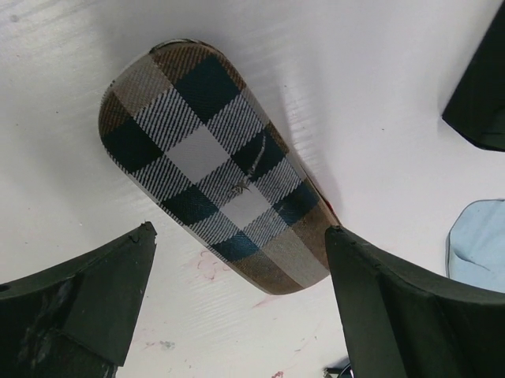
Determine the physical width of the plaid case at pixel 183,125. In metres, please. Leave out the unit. 0.06
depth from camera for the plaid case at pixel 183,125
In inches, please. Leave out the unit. 4
